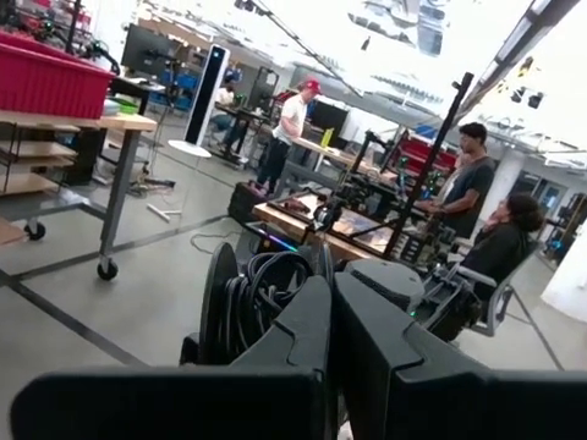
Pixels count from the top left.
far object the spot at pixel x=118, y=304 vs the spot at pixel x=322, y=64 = spot at pixel x=322, y=64
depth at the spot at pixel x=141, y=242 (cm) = 297
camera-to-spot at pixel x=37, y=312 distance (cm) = 189
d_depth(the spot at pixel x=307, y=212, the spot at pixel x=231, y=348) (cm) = 230
